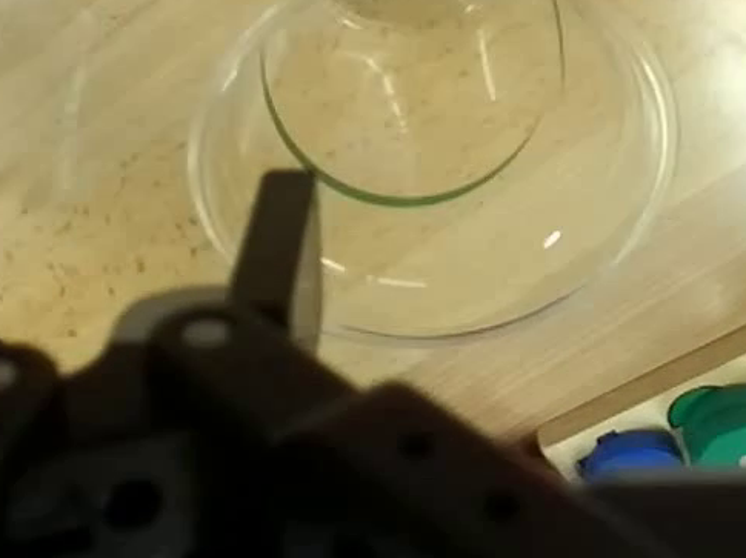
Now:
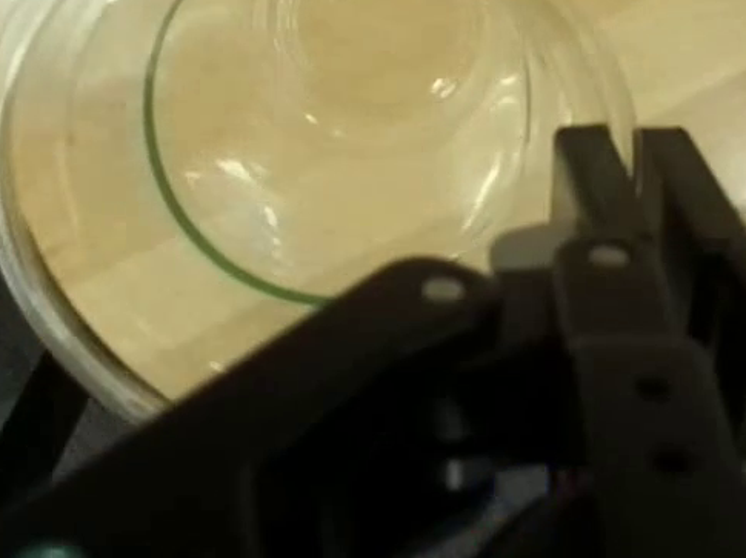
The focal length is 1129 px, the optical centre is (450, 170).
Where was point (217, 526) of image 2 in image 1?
on the gripper
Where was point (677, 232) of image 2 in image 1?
on the gripper
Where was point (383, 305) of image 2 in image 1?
on the gripper
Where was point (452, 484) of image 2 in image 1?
on the gripper
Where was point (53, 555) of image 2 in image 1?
on the gripper
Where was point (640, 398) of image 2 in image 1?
on the gripper
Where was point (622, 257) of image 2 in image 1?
on the gripper
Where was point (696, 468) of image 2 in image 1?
on the gripper
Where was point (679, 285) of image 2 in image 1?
on the gripper
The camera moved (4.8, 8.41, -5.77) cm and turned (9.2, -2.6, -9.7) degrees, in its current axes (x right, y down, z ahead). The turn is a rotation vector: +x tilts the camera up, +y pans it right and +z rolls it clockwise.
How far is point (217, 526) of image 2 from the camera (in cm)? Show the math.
In image 1: it moves with the camera, so can't triangulate
Depth ≈ 8.8 cm
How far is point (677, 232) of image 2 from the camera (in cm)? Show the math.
In image 1: it moves with the camera, so can't triangulate
Depth ≈ 14.3 cm
